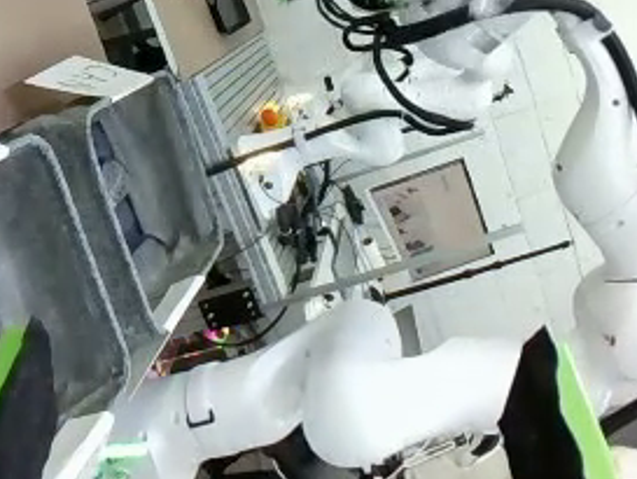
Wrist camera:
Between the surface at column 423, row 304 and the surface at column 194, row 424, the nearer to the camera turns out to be the surface at column 194, row 424.
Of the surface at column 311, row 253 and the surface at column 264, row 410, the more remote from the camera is the surface at column 311, row 253.
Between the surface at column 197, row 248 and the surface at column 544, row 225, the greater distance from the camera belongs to the surface at column 544, row 225.
